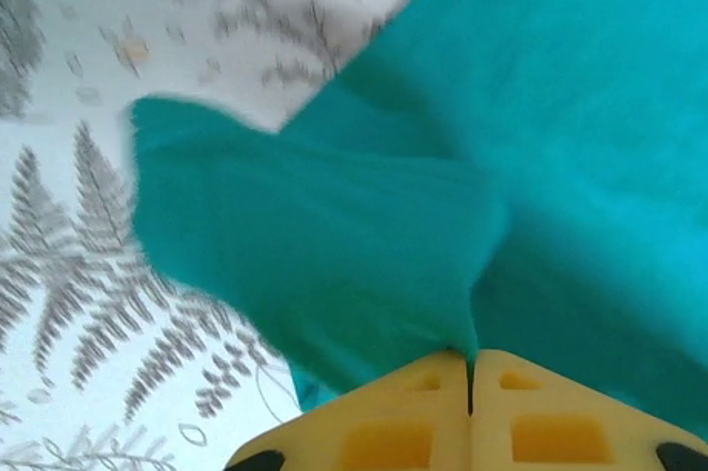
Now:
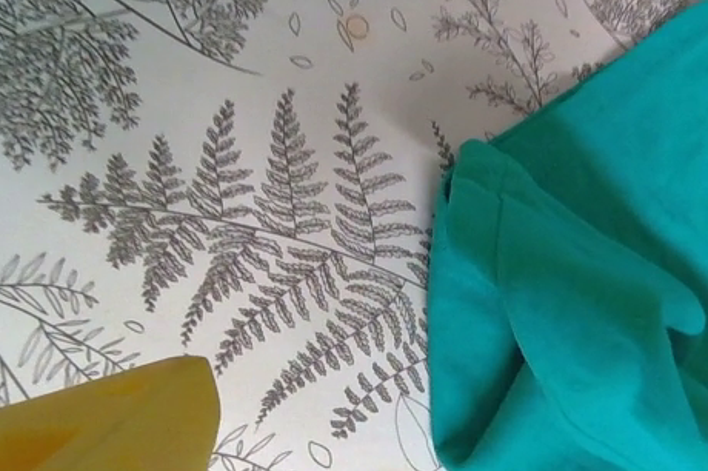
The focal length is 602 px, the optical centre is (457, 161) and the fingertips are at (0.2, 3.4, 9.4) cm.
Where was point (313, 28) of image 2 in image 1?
[92, 62]
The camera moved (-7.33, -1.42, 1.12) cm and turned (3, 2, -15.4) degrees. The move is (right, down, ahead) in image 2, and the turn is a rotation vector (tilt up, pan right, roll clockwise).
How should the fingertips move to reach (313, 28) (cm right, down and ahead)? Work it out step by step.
In image 1: (92, 62)
Lens distortion: small
Without the rotation = (92, 62) rotated by (-3, -2, 15.4) degrees = (103, -5)
Shift in x = 103 − 313 = -210 px
Pixels from centre = 103 − 457 = -354 px
Depth = (focal length × move right − pixels from centre × move ahead) ÷ shift = (602 × (-7.33) − (-354) × 1.12) ÷ (-210) = (-4412.66 − (-396.48)) ÷ (-210) = -4016.18 ÷ (-210) = 19.1 cm
Right of the camera = (x − centre x) × depth ÷ focal length = (313 − 457) × 19.1 ÷ 602 = -4.6 cm
Down from the camera = (y − centre y) × depth ÷ focal length = (28 − 161) × 19.1 ÷ 602 = -4.2 cm
Offset = (right, down, depth) − fingertips = (-4.6, -4.2, 19.1) − (0.2, 3.4, 9.4) = (-4.8, -7.6, 9.7) cm
Between the fingers? no
